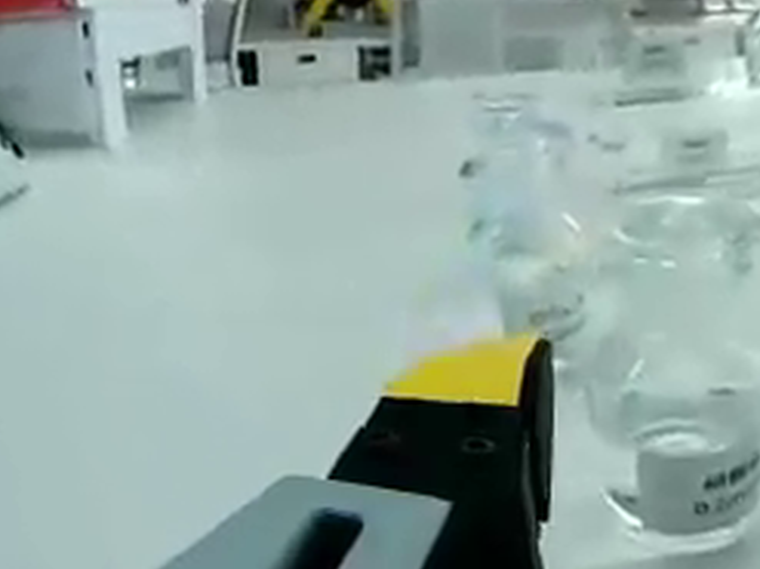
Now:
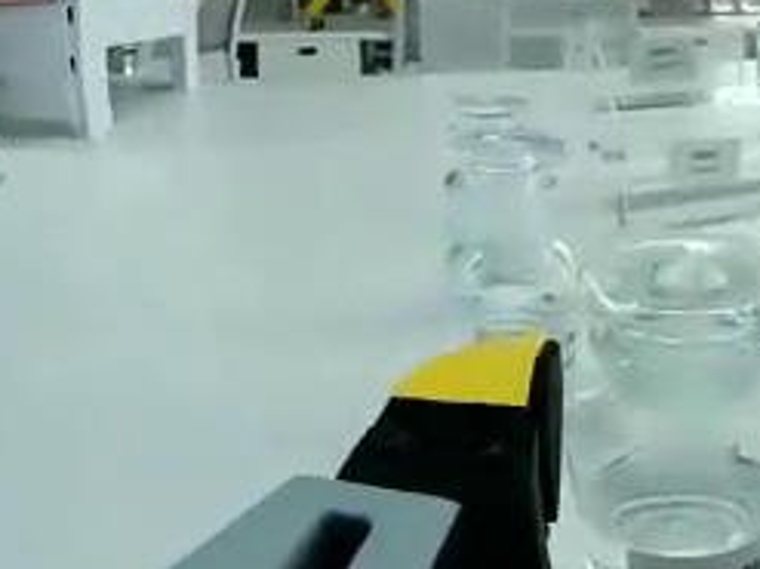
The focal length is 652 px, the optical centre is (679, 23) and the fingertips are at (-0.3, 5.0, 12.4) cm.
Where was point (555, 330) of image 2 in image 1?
[559, 308]
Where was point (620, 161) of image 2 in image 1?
[617, 152]
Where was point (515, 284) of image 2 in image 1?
[529, 255]
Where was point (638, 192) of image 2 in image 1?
[634, 181]
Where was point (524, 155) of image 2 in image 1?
[538, 140]
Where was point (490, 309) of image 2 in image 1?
[508, 276]
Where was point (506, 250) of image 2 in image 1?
[522, 224]
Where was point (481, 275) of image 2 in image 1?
[500, 246]
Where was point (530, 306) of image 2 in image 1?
[542, 274]
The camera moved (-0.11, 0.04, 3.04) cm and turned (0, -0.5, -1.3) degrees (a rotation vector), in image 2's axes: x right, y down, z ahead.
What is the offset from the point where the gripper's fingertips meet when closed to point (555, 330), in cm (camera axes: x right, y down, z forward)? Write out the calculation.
Match in image 1: (559, 308)
Lens distortion: too large to triangulate
Depth by eye ≈ 18.6 cm
Right of the camera ≈ -3.9 cm
Down from the camera ≈ 9.6 cm
Offset = (right, down, depth) − fingertips = (-3.9, 9.6, 18.6) − (-0.3, 5.0, 12.4) = (-3.6, 4.6, 6.2) cm
Between the fingers? no
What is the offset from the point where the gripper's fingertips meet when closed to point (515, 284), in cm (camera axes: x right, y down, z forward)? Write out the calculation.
Match in image 1: (529, 255)
Lens distortion: too large to triangulate
Depth by eye ≈ 18.6 cm
Right of the camera ≈ -5.1 cm
Down from the camera ≈ 8.1 cm
Offset = (right, down, depth) − fingertips = (-5.1, 8.1, 18.6) − (-0.3, 5.0, 12.4) = (-4.8, 3.1, 6.2) cm
Between the fingers? no
